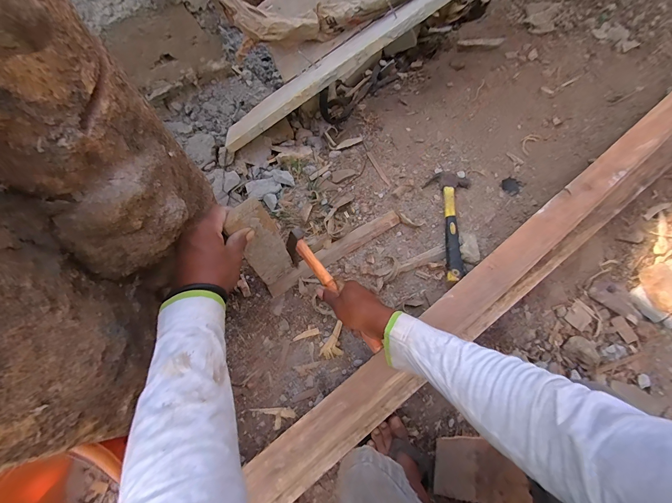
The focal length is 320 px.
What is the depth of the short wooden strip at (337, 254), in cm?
65.3
